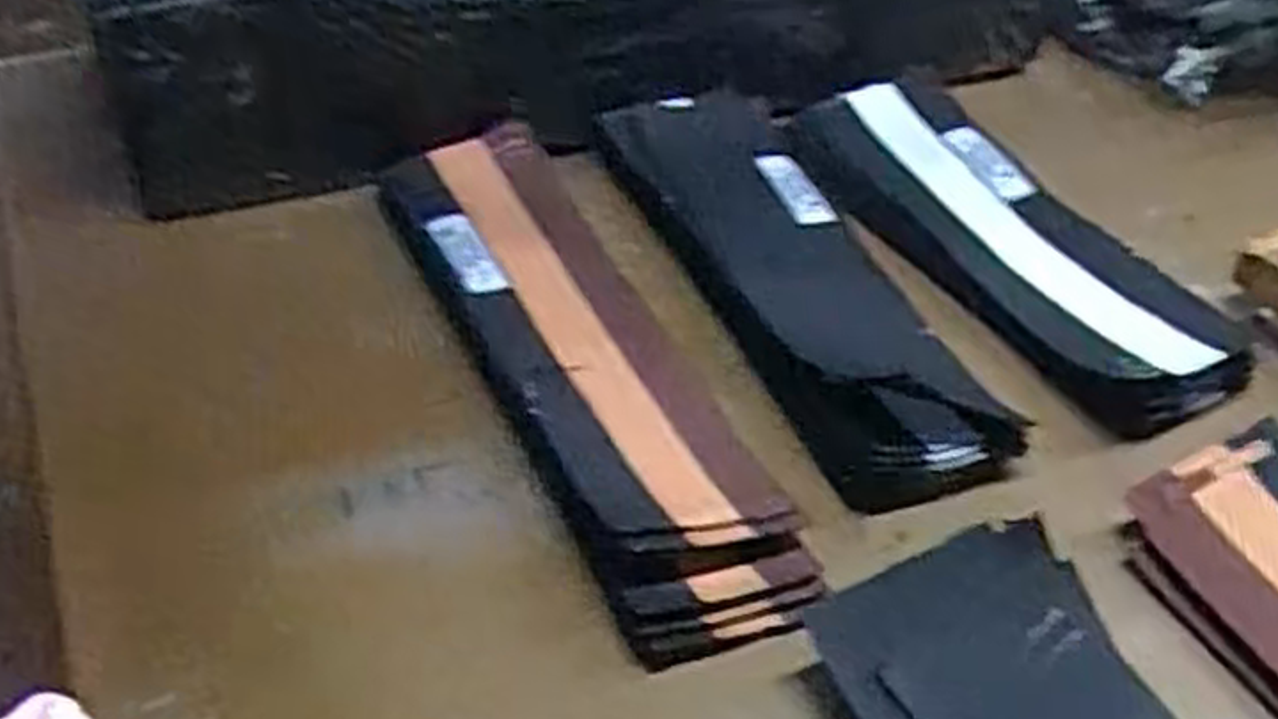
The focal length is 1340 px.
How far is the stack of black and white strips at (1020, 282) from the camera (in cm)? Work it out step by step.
Endpoints: (825, 99), (1216, 407)
Real size ~ 24.8 cm
Apparent size = sqrt((1216 - 825)**2 + (407 - 99)**2) = 498 px
Distance from the camera = focal length * real size / apparent size = 1340 * 24.8 / 498 = 66.7 cm
